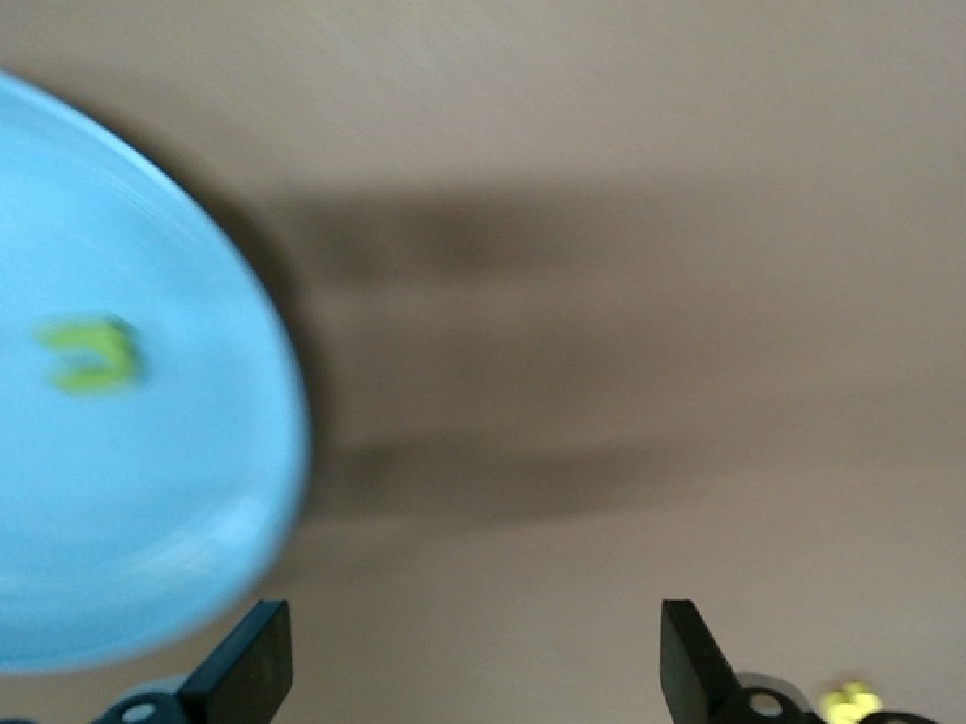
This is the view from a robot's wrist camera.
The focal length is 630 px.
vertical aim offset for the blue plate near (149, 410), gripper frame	Up by 47 mm
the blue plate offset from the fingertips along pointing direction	50 mm
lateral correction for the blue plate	Left
